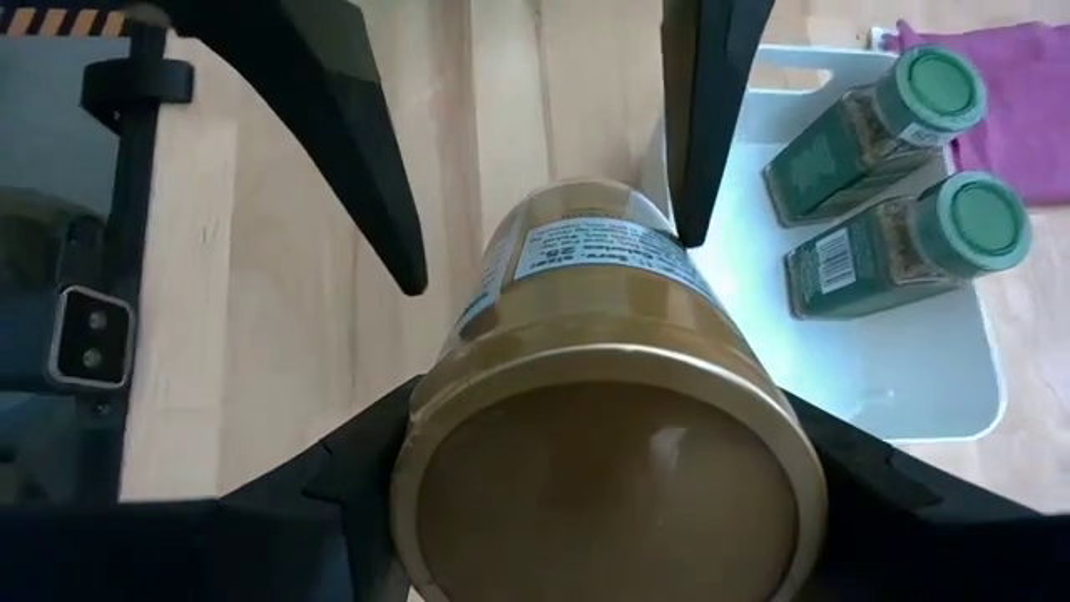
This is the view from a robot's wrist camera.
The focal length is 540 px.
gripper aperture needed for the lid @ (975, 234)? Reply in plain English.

It's about 4 cm across.

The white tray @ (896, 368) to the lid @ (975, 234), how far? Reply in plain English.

~10 cm

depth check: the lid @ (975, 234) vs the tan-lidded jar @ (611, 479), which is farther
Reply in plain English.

The lid lies farther out.

